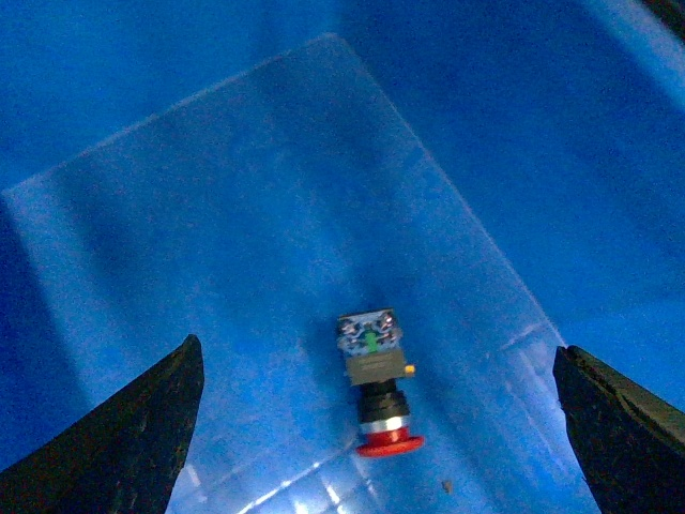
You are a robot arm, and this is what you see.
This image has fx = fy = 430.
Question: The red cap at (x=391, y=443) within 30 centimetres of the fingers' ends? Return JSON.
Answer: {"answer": true}

